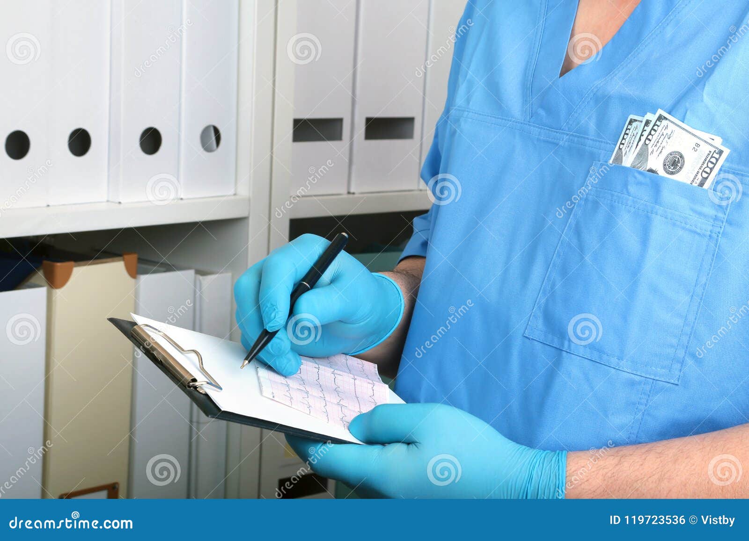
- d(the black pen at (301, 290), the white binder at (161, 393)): 13 in
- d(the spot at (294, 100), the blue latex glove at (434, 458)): 21 in
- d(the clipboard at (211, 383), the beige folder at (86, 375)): 14 in
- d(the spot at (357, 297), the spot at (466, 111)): 8 in
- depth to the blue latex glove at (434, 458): 34 in
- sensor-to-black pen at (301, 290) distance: 38 in
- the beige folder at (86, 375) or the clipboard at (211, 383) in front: the clipboard
